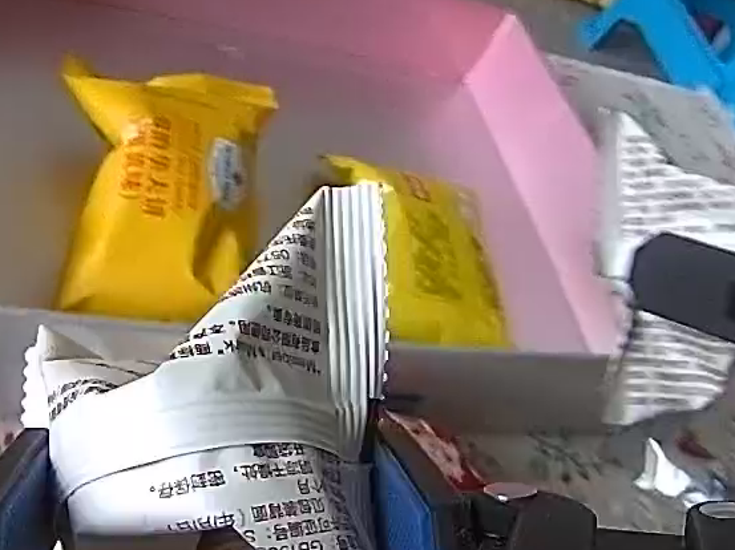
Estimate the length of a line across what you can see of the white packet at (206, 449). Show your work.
Physical size ≈ 4.2 cm
Edges: (53, 466), (365, 432)
Size in pixels = sqrt((365 - 53)^2 + (466 - 432)^2) = 314 px
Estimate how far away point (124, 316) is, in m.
0.26
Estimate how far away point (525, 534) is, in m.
0.09
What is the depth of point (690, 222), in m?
0.20
